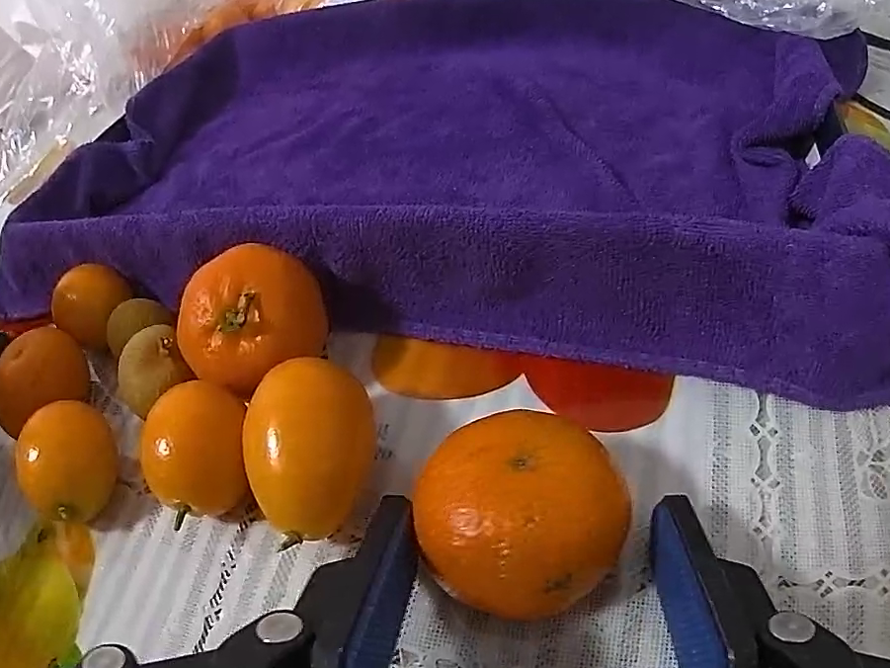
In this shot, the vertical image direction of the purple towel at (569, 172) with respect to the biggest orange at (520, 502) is up.
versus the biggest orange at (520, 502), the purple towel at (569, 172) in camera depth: farther
